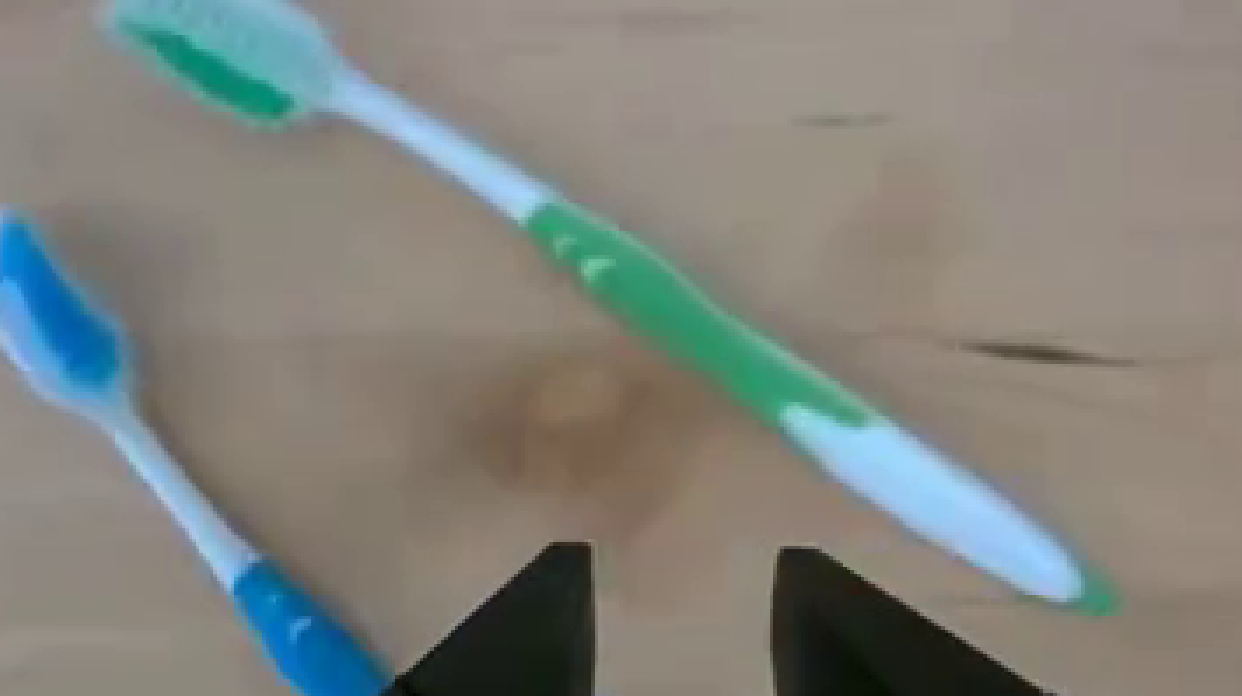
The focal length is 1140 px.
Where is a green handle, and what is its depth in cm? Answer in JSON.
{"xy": [614, 264], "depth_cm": 17.7}
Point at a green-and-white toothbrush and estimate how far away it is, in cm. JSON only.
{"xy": [232, 40], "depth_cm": 16.5}
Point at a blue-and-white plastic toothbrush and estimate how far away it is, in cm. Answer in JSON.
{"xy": [61, 337], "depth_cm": 16.1}
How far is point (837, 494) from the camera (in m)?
0.190
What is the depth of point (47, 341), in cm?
16.0
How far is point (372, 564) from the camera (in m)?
0.184
